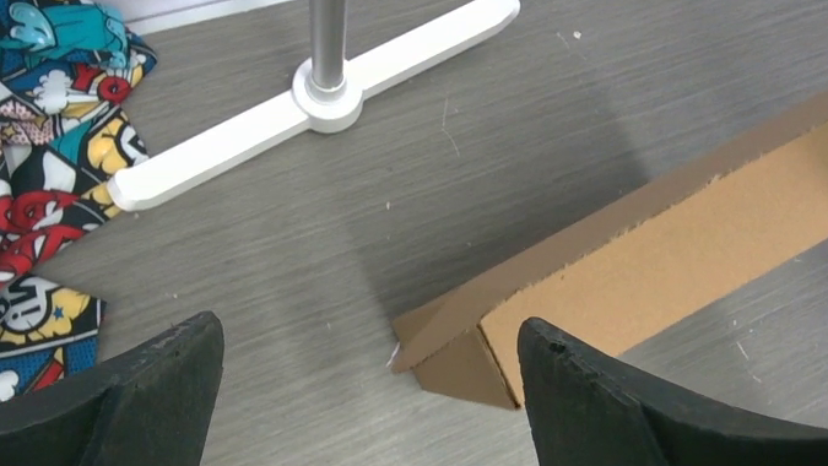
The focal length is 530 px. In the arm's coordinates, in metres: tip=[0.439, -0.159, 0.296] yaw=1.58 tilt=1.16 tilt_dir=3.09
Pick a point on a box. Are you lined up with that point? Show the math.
Box: at (690, 237)
Spot straight below the gripper: (327, 382)
Gap right in the picture ≈ 0.179 m
Gap up in the picture ≈ 0.064 m
Picture right, in the arm's axes = (cos(yaw), sin(yaw)) = (cos(1.58), sin(1.58)) = (-0.009, 1.000)
Picture up, in the arm's axes = (-sin(yaw), cos(yaw)) = (-1.000, -0.009)
Move = gap right · picture right + gap up · picture up = 0.179 · (-0.009, 1.000) + 0.064 · (-1.000, -0.009) = (-0.066, 0.178) m
Target = tip + move = (0.439, -0.159) + (-0.066, 0.178) = (0.373, 0.019) m
Distance to move = √((-0.066)² + 0.178²) = 0.190 m
Lined up (within 0.02 m)? 0.190 ≥ 0.02, so no
